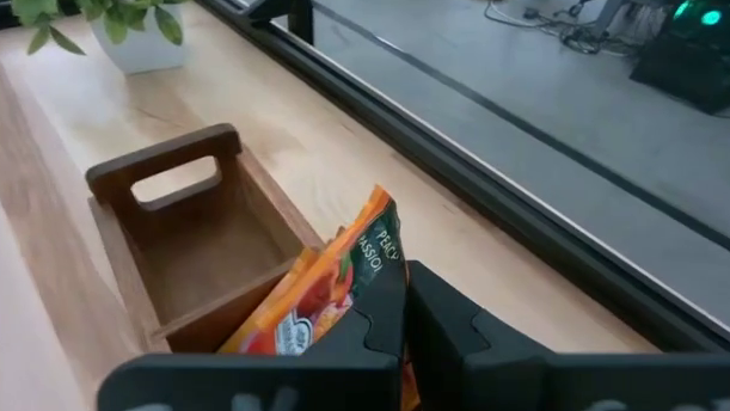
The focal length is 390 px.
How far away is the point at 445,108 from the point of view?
6.020 ft

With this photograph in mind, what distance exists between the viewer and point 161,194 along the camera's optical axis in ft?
0.808

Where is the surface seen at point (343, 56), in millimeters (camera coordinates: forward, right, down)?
(2090, -116, -801)

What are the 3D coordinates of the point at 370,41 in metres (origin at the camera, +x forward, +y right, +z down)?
(2.225, 0.034, -0.943)

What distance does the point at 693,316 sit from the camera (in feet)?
0.654

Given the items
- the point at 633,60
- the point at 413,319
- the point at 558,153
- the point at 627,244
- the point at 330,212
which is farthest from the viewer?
the point at 633,60

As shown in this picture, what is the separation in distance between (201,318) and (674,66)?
101.52 inches

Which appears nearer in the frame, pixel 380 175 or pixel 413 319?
pixel 413 319

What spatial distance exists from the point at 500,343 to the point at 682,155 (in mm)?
2147

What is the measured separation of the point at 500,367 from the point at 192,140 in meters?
0.177

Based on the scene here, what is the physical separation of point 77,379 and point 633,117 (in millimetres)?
2279

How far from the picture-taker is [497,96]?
6.341ft

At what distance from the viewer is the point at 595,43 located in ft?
7.699

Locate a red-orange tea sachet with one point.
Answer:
(329, 293)

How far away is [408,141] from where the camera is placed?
280 mm

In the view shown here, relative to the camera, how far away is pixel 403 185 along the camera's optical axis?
0.269m

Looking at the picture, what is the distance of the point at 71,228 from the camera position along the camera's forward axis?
22.3cm

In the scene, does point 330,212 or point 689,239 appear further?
point 689,239
